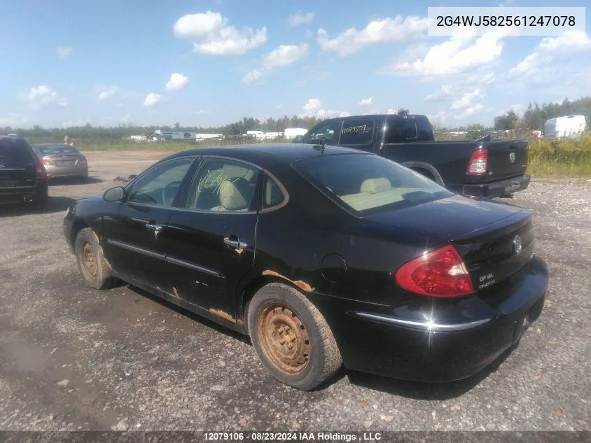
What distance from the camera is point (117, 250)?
14.1 feet

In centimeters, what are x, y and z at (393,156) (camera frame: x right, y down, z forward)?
(166, -110, 762)

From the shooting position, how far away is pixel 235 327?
10.8 feet

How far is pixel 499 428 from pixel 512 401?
12.0 inches

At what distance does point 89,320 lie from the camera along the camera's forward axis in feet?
13.4

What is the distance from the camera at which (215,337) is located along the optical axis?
12.1 feet

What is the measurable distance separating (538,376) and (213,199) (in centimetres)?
258

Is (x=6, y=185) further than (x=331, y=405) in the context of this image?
Yes

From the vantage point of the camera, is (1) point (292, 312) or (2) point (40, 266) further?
(2) point (40, 266)

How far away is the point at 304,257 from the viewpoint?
107 inches

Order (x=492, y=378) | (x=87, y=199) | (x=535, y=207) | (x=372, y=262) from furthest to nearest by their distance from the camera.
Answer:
(x=535, y=207) → (x=87, y=199) → (x=492, y=378) → (x=372, y=262)

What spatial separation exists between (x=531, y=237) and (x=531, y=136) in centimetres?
1681

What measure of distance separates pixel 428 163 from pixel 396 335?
17.1ft

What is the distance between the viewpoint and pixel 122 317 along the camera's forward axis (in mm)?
4134

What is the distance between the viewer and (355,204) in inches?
115

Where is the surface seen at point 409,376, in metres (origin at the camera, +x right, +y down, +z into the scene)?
(0.62, 0.85, 2.48)

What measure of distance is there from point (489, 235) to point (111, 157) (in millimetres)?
34188

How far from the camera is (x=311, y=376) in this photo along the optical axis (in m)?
2.78

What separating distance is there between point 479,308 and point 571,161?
49.4 ft

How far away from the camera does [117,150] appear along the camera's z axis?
46012mm

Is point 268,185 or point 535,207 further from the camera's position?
point 535,207

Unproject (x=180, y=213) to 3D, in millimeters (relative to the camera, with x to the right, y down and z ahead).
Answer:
(-920, -62, 3618)

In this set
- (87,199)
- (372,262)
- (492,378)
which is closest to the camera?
(372,262)
